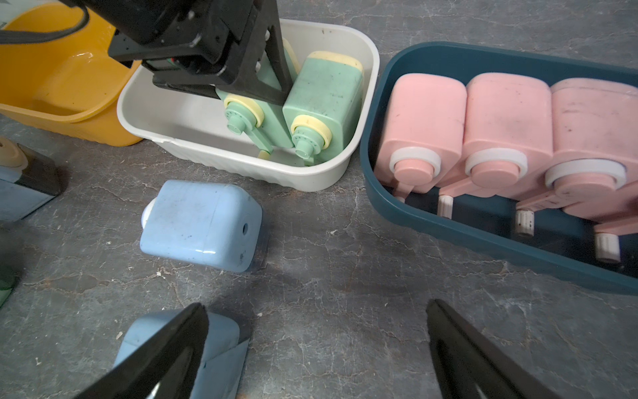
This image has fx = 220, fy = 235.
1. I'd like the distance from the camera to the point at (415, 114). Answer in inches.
About 6.4 in
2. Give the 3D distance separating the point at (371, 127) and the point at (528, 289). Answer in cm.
About 18.1 cm
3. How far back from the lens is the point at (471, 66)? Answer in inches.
About 8.4 in
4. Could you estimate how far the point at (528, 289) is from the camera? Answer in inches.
About 7.3 in
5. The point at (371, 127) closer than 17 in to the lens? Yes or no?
Yes
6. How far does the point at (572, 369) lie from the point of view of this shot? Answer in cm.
About 16.4 cm
